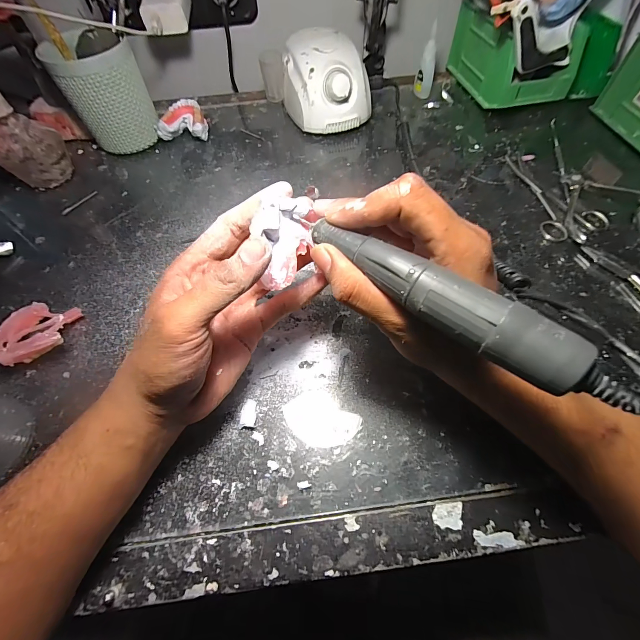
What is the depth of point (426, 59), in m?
0.449
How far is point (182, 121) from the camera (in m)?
0.428
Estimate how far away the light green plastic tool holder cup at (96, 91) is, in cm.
40.7
